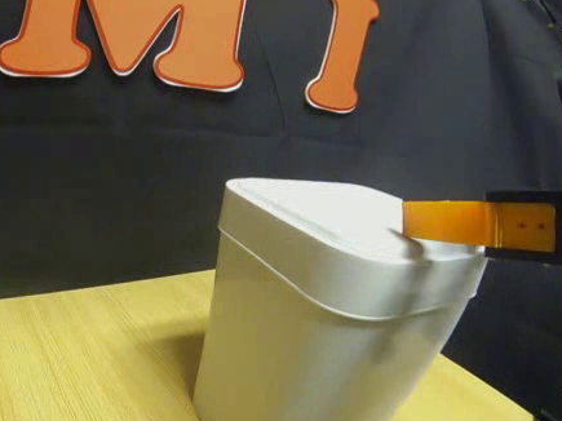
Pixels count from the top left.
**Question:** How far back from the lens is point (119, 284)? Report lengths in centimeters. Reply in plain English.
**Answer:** I'd estimate 64.2 centimetres.

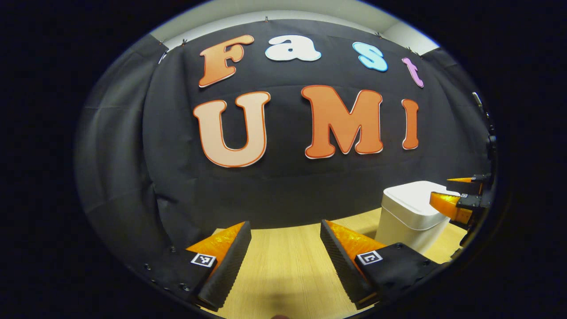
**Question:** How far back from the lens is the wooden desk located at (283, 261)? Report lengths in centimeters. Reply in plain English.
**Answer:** I'd estimate 39.4 centimetres.

